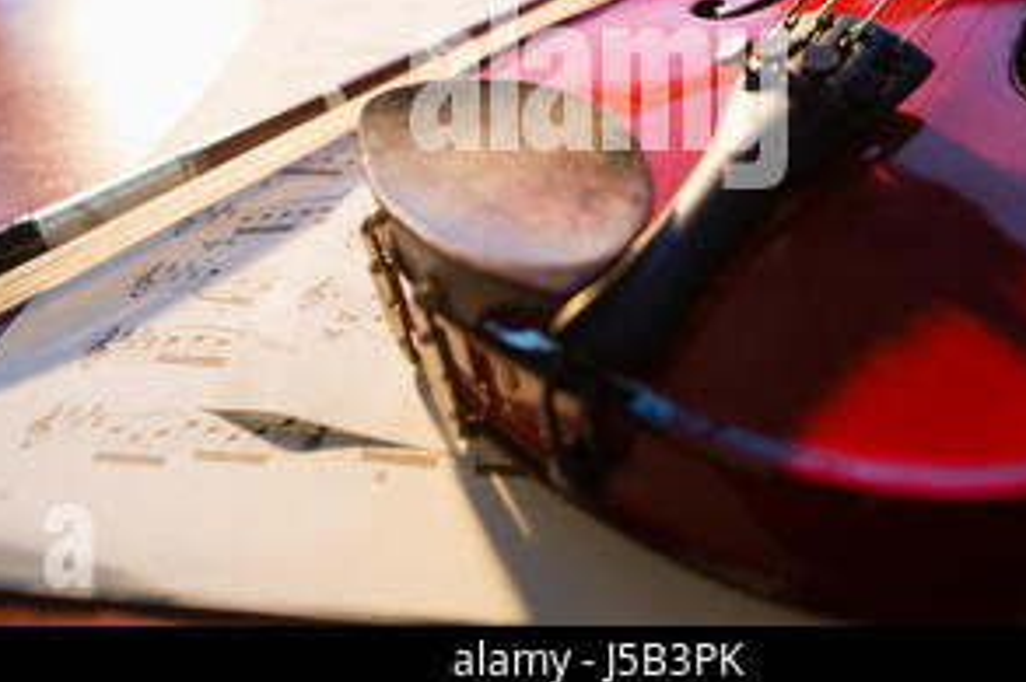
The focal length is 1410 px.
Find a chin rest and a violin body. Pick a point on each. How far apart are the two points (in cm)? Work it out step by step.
Chin rest: pixel (502, 194), depth ~ 35.0 cm
Violin body: pixel (936, 232), depth ~ 34.8 cm
Gap in the image plane ~ 10.8 cm
Depth gap = 35.0 - 34.8 = 0.2 cm
Total distance = sqrt(gap in the image plane**2 + depth gap**2) = sqrt(10.8**2 + 0.2**2) = 10.8 cm
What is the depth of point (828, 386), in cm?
31.6
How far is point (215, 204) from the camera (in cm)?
50.6
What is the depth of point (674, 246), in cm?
33.6
